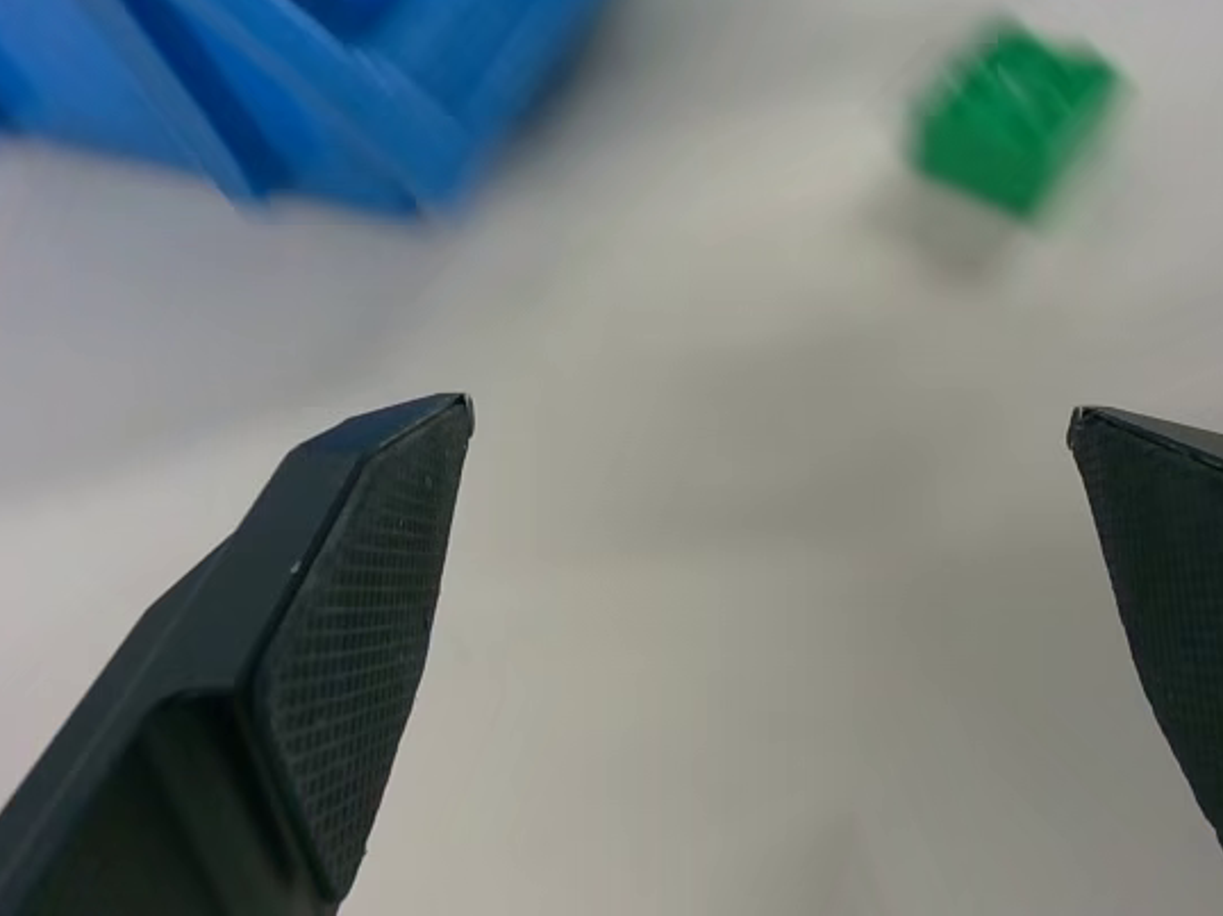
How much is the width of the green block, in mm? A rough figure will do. 35 millimeters
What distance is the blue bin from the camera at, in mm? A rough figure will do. 170 millimeters
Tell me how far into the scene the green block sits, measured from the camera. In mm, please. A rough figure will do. 187 millimeters
